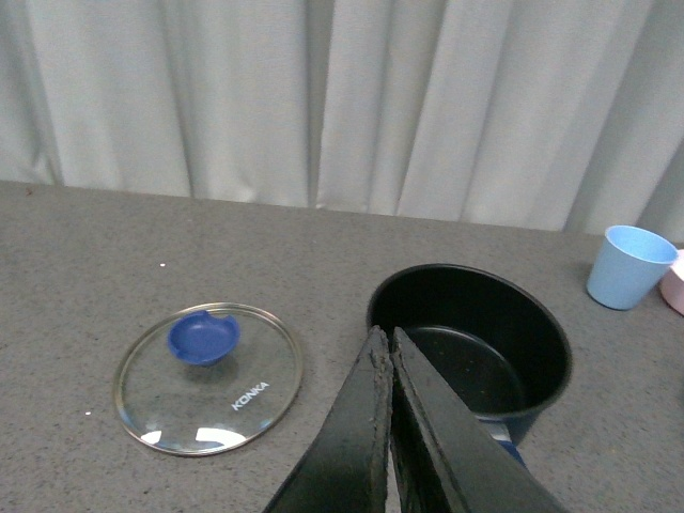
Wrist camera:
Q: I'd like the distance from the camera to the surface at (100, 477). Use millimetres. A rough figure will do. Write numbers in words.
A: Three hundred twenty millimetres
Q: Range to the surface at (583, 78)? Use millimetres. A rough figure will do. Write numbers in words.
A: Five hundred thirty-three millimetres
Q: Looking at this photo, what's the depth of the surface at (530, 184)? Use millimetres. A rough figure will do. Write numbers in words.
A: Six hundred twenty-six millimetres
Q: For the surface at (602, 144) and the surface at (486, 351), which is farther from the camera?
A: The surface at (602, 144)
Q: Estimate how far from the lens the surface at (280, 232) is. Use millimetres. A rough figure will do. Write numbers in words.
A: Six hundred nine millimetres
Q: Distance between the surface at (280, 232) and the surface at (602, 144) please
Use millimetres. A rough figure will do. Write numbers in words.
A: Four hundred eighty-four millimetres
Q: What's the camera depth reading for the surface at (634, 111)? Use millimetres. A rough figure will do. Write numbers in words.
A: Five hundred seventy-seven millimetres
